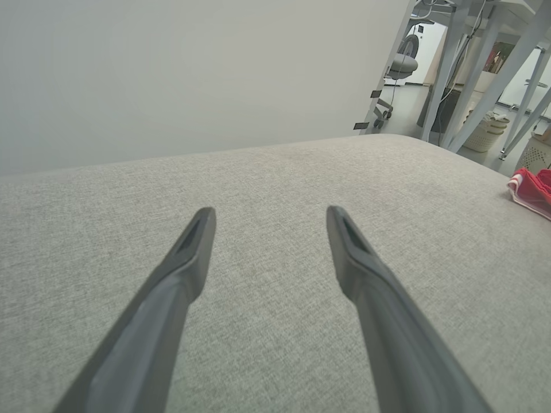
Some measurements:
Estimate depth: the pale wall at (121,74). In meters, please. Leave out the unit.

0.402

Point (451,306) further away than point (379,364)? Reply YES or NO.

YES

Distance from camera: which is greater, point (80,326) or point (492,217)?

point (492,217)

